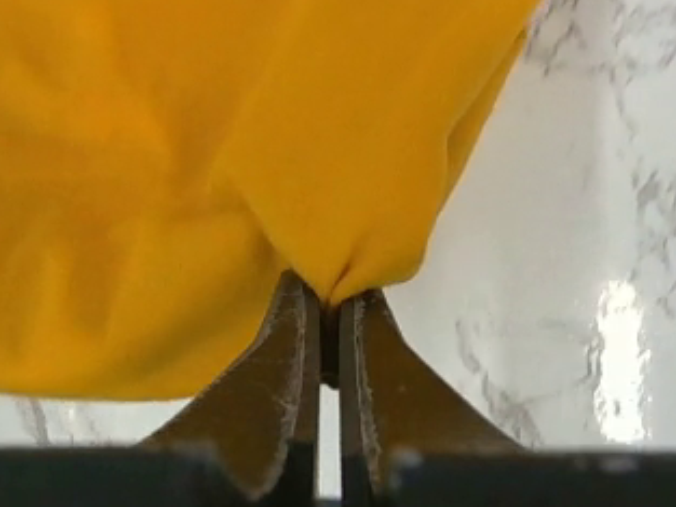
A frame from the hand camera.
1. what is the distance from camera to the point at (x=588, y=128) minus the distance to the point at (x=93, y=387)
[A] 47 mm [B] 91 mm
[B]
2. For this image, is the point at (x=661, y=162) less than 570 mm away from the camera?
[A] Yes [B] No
[A]
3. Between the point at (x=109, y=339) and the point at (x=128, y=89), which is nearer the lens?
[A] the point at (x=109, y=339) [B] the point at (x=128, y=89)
[A]
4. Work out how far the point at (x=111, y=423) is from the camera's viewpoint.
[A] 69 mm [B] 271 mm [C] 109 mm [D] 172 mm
[B]
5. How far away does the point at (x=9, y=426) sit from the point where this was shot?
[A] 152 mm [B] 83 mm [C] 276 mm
[C]
